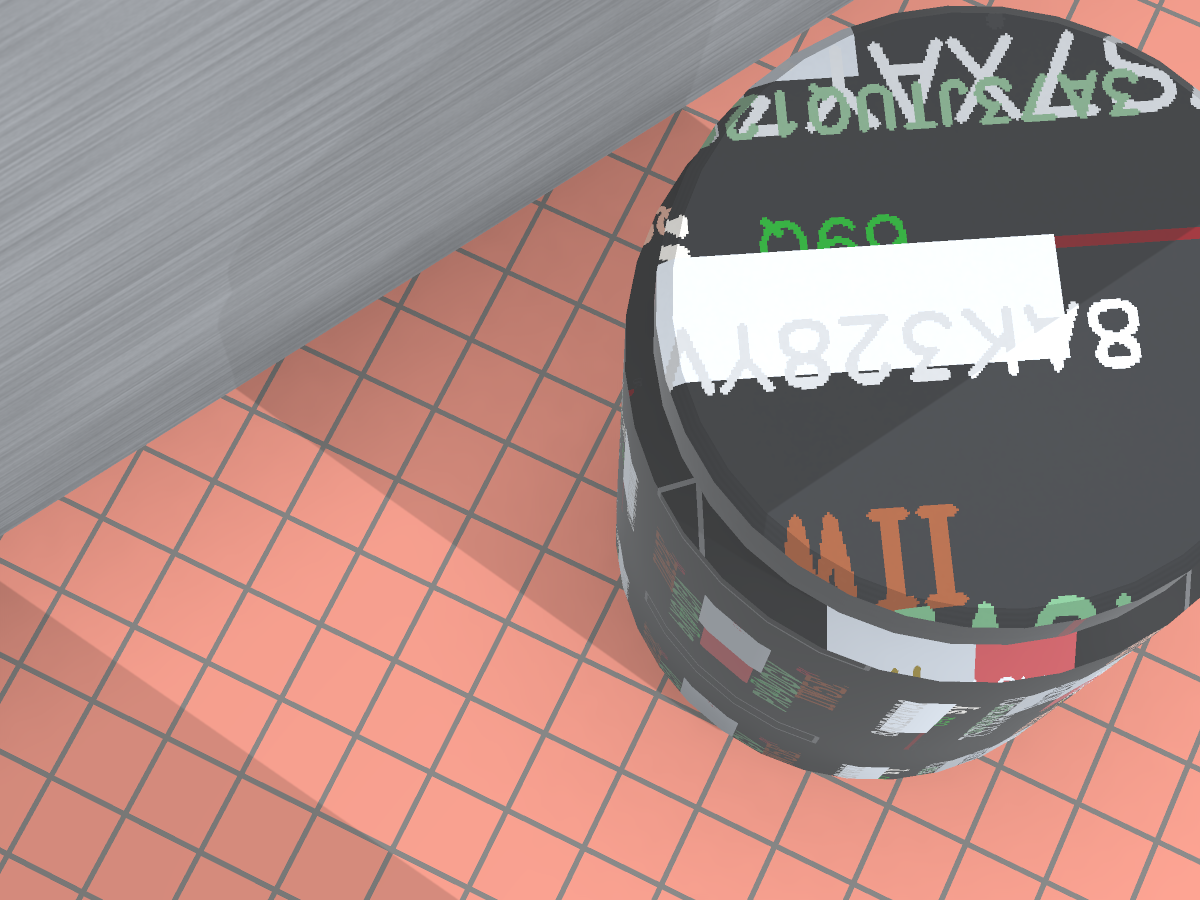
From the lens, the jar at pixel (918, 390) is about 0.27 m away.
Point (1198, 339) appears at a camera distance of 0.27 m.
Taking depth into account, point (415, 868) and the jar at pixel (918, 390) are 0.15 m apart.
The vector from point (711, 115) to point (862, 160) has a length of 0.14 m.
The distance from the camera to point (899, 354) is 0.27 m.
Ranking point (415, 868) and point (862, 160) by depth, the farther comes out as point (415, 868).
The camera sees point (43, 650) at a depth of 0.39 m.
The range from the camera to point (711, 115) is 0.41 m.
